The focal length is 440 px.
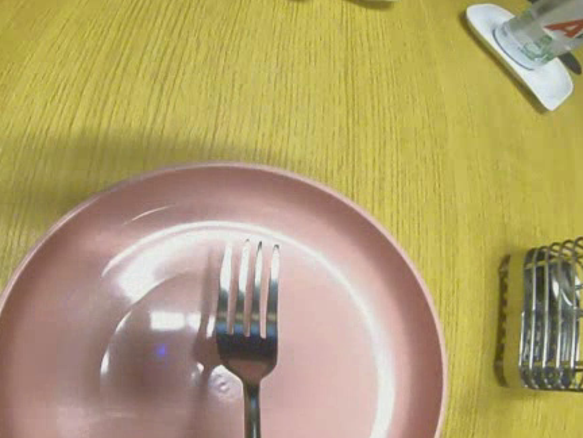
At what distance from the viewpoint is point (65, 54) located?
8.41 inches

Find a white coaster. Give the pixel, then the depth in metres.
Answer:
(548, 87), 0.394 metres

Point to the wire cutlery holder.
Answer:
(576,318)

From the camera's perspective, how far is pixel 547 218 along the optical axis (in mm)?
319

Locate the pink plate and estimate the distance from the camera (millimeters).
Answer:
[89,392], 154 millimeters

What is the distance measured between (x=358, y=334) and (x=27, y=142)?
203 mm

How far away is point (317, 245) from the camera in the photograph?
0.681 ft

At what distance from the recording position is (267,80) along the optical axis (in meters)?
0.254

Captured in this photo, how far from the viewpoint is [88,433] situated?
146 millimetres

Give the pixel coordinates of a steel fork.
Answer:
(247, 330)

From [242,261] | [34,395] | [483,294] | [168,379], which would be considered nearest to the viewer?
[34,395]

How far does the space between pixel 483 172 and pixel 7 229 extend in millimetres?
305

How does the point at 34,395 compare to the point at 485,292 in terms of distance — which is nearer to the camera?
the point at 34,395

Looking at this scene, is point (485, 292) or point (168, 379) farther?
point (485, 292)

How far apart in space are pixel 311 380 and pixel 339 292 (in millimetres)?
51

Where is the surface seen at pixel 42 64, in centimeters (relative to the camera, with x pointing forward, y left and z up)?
(20.7, 13.7, 11.3)

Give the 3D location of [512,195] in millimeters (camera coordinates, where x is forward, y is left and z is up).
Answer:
(308, -170, 30)

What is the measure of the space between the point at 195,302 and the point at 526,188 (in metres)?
0.281

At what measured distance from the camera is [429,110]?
301 mm

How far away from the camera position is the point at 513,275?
264 mm

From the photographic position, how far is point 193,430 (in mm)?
163
